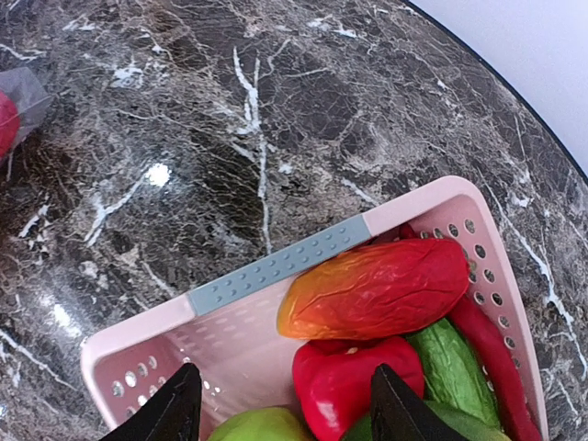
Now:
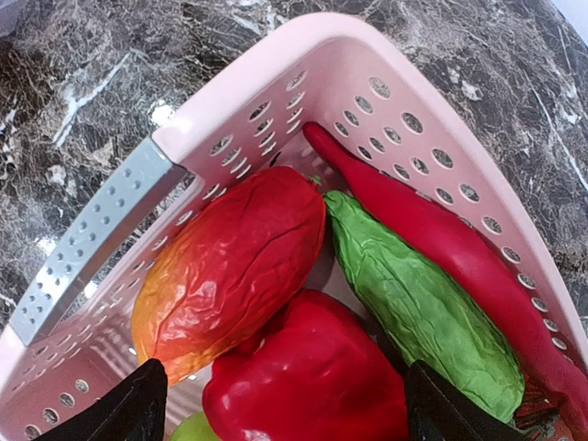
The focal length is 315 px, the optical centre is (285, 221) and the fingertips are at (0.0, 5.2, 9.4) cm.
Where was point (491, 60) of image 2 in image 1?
[447, 165]
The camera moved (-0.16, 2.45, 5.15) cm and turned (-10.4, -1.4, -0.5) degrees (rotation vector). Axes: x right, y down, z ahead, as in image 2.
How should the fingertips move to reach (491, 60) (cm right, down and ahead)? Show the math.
In image 1: (447, 165)
Lens distortion: too large to triangulate
Depth ~ 16.1 cm
Right of the camera ~ 13.8 cm
Down from the camera ~ -10.8 cm
From the fingertips = (right, down, depth) - fingertips = (13.8, -10.8, 16.1) - (0.0, 5.2, 9.4) = (13.8, -16.0, 6.7) cm
If I closed now, would that point be between the fingertips? no
